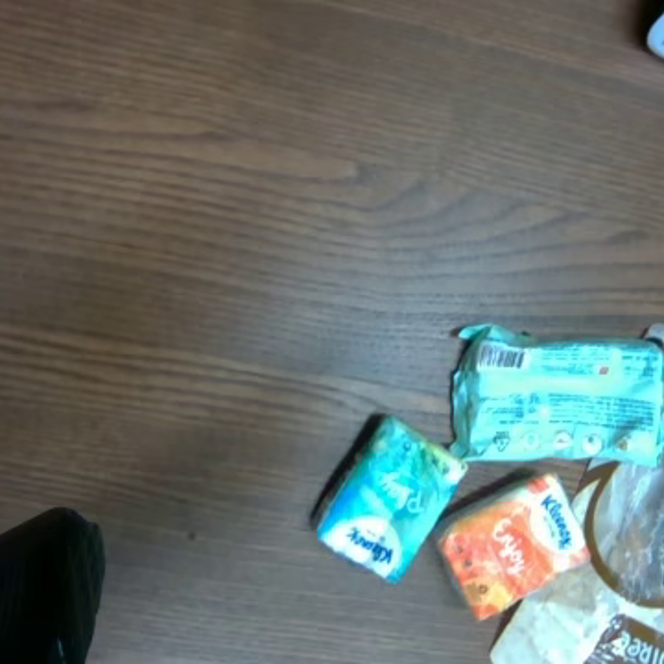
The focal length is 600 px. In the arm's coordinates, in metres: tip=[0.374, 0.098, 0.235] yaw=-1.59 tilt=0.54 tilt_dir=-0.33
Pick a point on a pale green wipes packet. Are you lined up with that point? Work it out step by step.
Pale green wipes packet: pixel (557, 399)
Spot straight below the gripper: (297, 417)
Offset right in the image: about 0.141 m
Offset up in the image: about 0.012 m
Image right, in the arm's axes = (cos(yaw), sin(yaw)) = (cos(-1.59), sin(-1.59)) = (-0.019, -1.000)
Image up, in the arm's axes = (-sin(yaw), cos(yaw)) = (1.000, -0.019)
Move = offset right * image right + offset up * image up = 0.141 * (-0.019, -1.000) + 0.012 * (1.000, -0.019) = (0.009, -0.141) m
Goal = tip + move = (0.374, 0.098) + (0.009, -0.141) = (0.383, -0.043) m
Length of the move = sqrt(0.009^2 + (-0.141)^2) = 0.141 m
Lined up (within 0.02 m)? 0.141 >= 0.02, so no
